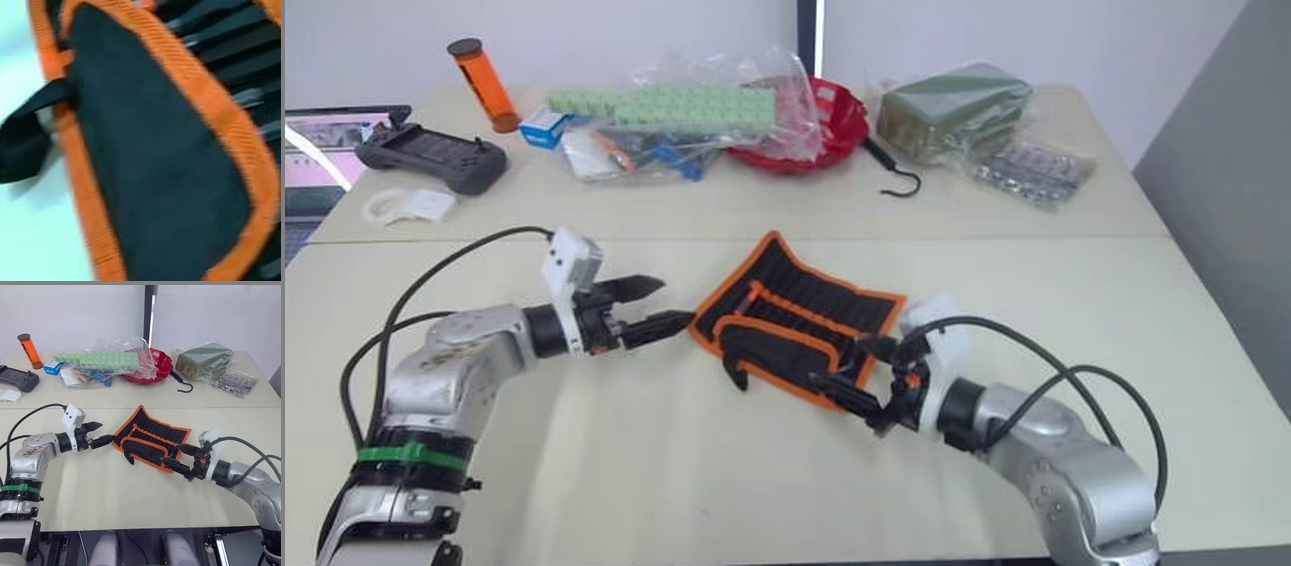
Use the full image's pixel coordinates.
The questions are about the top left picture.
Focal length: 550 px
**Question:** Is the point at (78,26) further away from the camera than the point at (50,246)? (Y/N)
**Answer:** Y

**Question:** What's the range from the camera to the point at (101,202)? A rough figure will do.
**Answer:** 17 cm

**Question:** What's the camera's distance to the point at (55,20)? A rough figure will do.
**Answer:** 25 cm

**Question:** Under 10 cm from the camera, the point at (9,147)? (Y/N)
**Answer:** N

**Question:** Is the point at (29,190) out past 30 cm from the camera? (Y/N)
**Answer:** N

